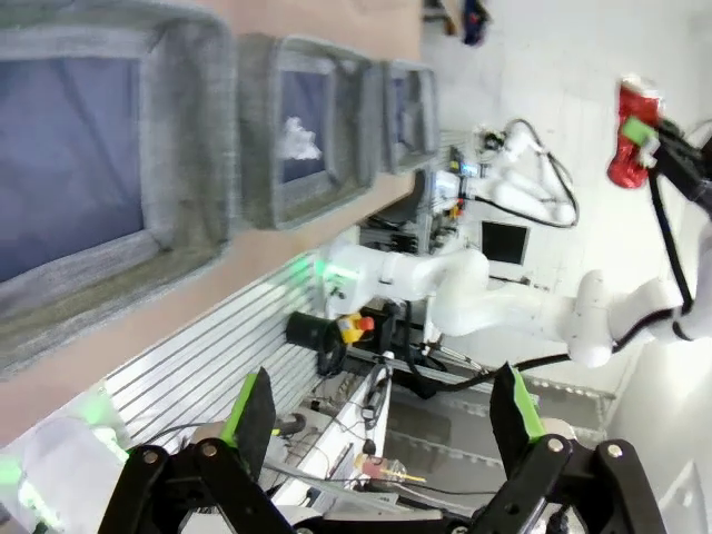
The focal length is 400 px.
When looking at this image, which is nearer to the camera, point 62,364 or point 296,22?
point 62,364

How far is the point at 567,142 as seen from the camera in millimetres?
2958

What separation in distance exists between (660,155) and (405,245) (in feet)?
5.992

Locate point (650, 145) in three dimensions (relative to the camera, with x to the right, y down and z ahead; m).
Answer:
(0.295, -0.129, 0.321)

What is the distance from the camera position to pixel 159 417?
1.892ft

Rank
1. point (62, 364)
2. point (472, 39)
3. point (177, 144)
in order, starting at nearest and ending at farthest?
point (62, 364)
point (177, 144)
point (472, 39)

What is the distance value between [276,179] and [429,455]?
3.537 metres

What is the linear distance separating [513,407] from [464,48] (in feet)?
11.783

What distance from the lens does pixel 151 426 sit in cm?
56.1

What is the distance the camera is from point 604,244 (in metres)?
3.122

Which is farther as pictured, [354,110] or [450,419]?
[450,419]

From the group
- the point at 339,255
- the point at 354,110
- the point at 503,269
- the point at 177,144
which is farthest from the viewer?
the point at 503,269

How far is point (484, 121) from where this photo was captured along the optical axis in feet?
10.460

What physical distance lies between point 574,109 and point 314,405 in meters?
3.109

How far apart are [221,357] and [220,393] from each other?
7.5 cm

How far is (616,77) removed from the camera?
2.559 metres

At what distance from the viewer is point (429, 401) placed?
395.8 centimetres

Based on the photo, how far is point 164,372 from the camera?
584 mm

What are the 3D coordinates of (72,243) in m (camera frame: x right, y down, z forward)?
(-0.236, -0.024, 0.272)

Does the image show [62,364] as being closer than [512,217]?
Yes

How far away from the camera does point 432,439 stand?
139.05 inches

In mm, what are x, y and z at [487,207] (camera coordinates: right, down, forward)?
(938, -479, 2846)

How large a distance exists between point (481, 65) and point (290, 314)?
302.6 cm
